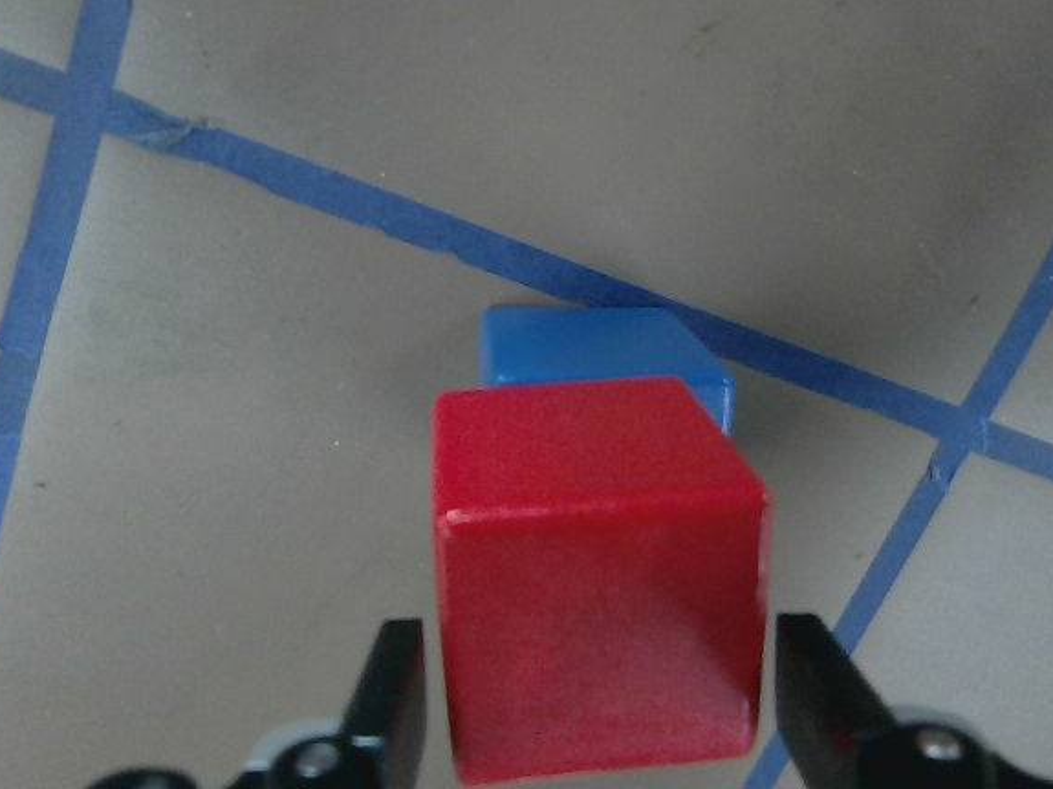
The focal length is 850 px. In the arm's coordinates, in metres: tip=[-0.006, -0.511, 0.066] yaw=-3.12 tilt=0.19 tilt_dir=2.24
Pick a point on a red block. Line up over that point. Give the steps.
Red block: at (601, 515)
Spot straight below the gripper: (597, 656)
Gap right in the image ≈ -0.004 m
Gap up in the image ≈ 0.041 m
Image right, in the arm's axes = (cos(yaw), sin(yaw)) = (cos(-3.12), sin(-3.12)) = (-1.000, -0.022)
Image up, in the arm's axes = (-sin(yaw), cos(yaw)) = (0.022, -1.000)
Move = gap right × image right + gap up × image up = -0.004 × (-1.000, -0.022) + 0.041 × (0.022, -1.000) = (0.005, -0.041) m
New position = tip + move = (-0.006, -0.511) + (0.005, -0.041) = (-0.001, -0.552) m
Distance to move = √(0.005² + (-0.041)²) = 0.041 m
Lined up before the move (within 0.02 m)? 0.041 ≥ 0.02, so no
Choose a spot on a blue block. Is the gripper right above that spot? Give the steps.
Blue block: at (533, 345)
Spot straight below the gripper: (597, 656)
Gap right in the image ≈ -0.006 m
Gap up in the image ≈ 0.050 m
Image right, in the arm's axes = (cos(yaw), sin(yaw)) = (cos(-3.12), sin(-3.12)) = (-1.000, -0.022)
Image up, in the arm's axes = (-sin(yaw), cos(yaw)) = (0.022, -1.000)
Move = gap right × image right + gap up × image up = -0.006 × (-1.000, -0.022) + 0.050 × (0.022, -1.000) = (0.007, -0.050) m
New position = tip + move = (-0.006, -0.511) + (0.007, -0.050) = (0.001, -0.561) m
Distance to move = √(0.007² + (-0.050)²) = 0.050 m
Lined up (within 0.02 m)? 0.050 ≥ 0.02, so no
